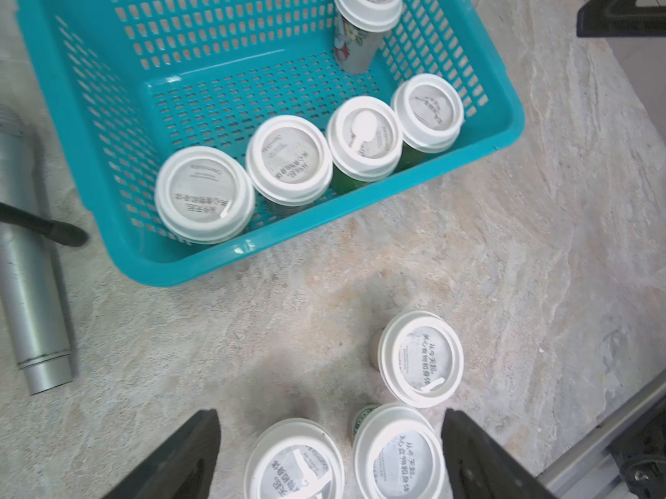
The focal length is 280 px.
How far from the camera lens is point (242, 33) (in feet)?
1.002

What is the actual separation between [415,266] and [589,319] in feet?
0.793

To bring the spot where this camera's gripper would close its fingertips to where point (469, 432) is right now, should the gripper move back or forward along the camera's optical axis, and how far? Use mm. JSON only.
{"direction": "back", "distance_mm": 18}

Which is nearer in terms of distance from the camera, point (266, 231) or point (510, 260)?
point (266, 231)

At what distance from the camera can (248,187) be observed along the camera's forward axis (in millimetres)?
223

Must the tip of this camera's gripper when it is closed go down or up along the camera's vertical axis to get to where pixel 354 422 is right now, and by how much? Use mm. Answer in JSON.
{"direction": "down", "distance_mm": 91}

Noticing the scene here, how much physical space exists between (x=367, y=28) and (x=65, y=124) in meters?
0.268

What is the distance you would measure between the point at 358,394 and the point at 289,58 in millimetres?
361

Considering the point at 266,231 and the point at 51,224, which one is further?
the point at 51,224

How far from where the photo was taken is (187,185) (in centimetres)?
21.8

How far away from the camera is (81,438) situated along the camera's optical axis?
225 millimetres

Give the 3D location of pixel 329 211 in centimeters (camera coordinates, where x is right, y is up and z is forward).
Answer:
(-0.2, 2.5, 19.9)

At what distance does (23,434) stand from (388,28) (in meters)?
0.473

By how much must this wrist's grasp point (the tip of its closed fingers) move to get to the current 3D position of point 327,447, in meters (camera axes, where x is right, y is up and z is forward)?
(-0.004, -0.074, 0.096)

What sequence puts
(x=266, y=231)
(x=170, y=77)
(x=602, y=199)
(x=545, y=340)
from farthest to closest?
(x=602, y=199)
(x=545, y=340)
(x=170, y=77)
(x=266, y=231)

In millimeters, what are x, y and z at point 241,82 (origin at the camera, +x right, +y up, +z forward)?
(-104, 176, 323)

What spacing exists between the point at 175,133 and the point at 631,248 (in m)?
0.598

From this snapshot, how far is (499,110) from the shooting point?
0.261 meters

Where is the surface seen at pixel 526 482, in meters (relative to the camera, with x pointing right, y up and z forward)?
(0.042, -0.048, 0.059)

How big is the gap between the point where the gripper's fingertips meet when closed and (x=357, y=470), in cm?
14.4

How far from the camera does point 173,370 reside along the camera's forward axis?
248 mm

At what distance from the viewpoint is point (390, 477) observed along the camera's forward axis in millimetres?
193

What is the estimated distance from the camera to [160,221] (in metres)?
0.224

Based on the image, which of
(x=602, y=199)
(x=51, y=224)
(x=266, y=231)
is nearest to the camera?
(x=266, y=231)

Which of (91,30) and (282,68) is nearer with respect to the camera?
(91,30)

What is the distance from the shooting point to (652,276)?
386 mm

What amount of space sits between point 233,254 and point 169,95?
0.743 feet
